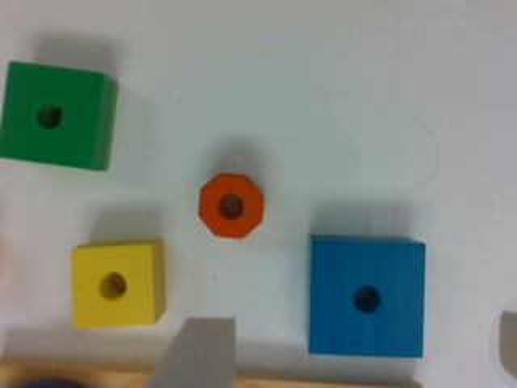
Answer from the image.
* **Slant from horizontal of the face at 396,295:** 1 deg
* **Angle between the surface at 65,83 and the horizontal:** 2 deg
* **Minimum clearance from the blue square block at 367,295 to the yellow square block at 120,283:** 9.2 cm
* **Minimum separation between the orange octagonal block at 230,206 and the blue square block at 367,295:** 3.3 cm
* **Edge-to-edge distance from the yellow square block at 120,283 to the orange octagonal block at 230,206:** 3.3 cm
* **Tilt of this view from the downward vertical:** 2 deg
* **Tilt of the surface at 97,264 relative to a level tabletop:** 1 deg
